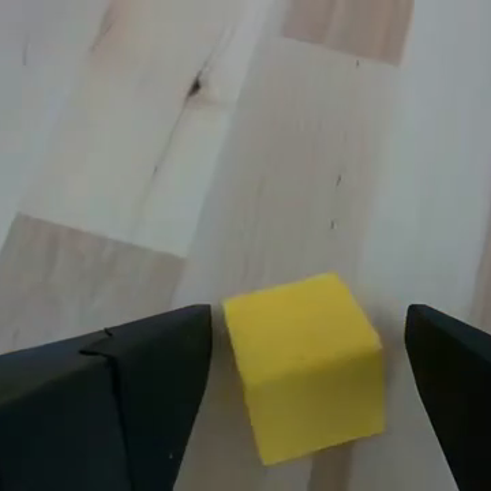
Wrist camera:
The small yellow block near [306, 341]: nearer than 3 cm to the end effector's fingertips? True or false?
true
